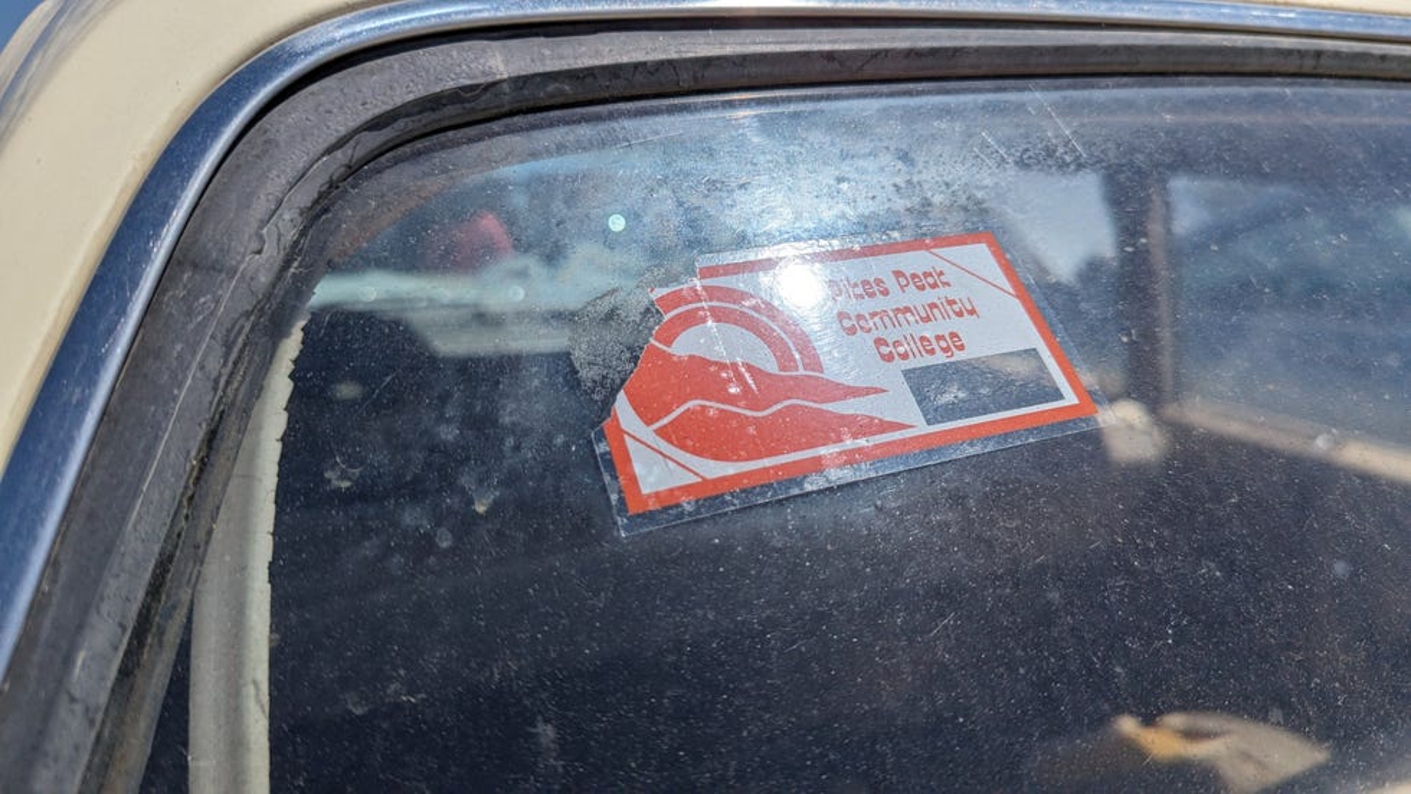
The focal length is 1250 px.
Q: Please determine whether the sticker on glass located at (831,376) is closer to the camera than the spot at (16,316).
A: No.
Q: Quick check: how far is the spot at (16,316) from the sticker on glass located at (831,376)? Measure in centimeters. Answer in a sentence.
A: The actual distance between the spot at (16,316) and the sticker on glass located at (831,376) is close to 15.6cm.
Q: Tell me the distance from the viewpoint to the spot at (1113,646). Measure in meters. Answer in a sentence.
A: The estimated depth of the spot at (1113,646) from the camera is 0.250m.
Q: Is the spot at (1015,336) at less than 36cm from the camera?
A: Yes.
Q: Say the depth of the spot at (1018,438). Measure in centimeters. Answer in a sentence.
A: From where the picture was taken, the spot at (1018,438) is about 27.2cm away.
